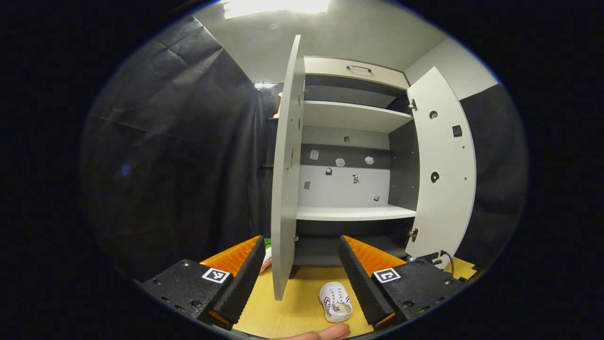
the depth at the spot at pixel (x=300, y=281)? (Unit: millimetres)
around 440 mm
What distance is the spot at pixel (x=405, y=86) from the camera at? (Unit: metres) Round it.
around 0.47 m
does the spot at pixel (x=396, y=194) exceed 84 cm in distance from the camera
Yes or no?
no
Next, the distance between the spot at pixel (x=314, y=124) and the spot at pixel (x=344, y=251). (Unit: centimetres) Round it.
around 75 cm
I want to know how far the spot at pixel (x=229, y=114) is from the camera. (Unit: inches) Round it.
around 32 in
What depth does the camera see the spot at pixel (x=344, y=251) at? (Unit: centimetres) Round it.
around 12 cm
